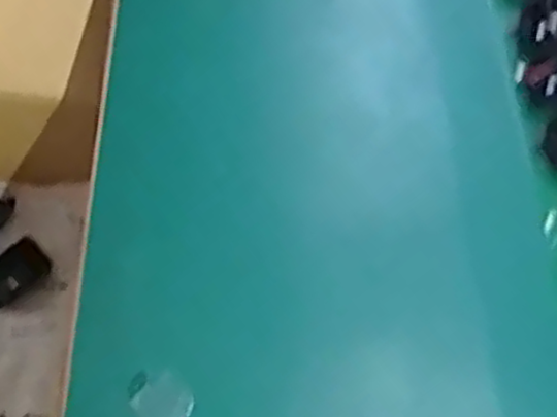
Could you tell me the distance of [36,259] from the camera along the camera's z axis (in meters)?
0.715

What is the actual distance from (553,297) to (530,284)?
15 mm

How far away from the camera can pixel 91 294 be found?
443 millimetres

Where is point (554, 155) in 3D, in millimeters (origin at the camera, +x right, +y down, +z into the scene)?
(192, -36, 570)

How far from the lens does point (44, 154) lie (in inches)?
28.79

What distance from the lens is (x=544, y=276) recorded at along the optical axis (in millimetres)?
522

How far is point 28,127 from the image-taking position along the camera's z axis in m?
0.665

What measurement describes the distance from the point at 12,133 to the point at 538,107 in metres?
0.436

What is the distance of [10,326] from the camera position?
69.2cm

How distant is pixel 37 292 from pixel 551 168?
18.12 inches

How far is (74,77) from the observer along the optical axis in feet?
2.227

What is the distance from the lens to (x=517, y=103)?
0.595 m

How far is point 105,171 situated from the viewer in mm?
496

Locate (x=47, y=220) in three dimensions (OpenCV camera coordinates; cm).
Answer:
(-22.8, 1.2, 72.9)

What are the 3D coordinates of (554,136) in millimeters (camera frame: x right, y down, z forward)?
(193, -51, 573)

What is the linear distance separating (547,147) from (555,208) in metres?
0.051
